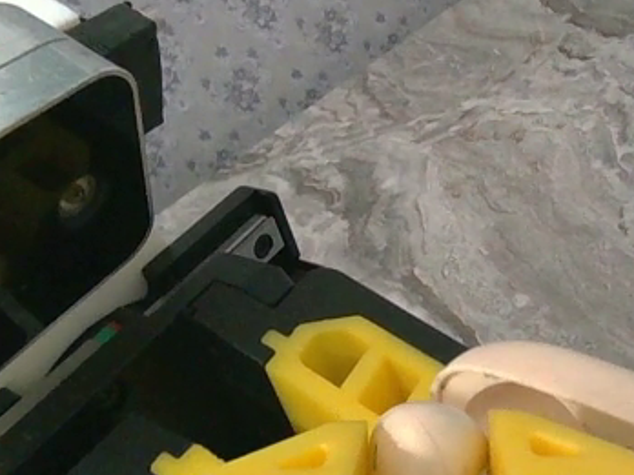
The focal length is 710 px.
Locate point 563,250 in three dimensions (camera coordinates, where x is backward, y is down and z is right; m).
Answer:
(-0.445, 0.009, 0.159)

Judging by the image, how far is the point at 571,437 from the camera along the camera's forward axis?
0.264 ft

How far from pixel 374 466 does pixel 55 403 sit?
0.07m

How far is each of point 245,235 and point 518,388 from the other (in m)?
0.10

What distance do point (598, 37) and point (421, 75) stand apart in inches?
6.66

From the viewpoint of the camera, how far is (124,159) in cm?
13.2

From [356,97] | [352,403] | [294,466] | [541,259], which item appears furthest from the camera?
[356,97]

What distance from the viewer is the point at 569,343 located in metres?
0.40

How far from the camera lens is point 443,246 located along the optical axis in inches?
19.52

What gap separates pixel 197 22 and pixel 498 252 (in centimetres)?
38.9

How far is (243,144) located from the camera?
2.517 feet

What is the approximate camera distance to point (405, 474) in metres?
0.09

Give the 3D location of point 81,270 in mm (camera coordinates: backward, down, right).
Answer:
(-141, 6, -43)

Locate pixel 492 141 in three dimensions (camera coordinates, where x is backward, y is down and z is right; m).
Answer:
(-0.555, -0.077, 0.141)

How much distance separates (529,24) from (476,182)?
0.752 feet

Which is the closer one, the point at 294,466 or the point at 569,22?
the point at 294,466

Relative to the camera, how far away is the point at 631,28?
22.99 inches

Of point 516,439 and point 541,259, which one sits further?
point 541,259

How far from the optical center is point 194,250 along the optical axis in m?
0.17

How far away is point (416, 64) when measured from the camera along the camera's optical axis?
692 millimetres

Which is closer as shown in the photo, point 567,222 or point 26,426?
point 26,426

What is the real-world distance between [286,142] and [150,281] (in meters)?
0.53

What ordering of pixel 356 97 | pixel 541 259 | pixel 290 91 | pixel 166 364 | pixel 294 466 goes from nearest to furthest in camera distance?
1. pixel 294 466
2. pixel 166 364
3. pixel 541 259
4. pixel 356 97
5. pixel 290 91
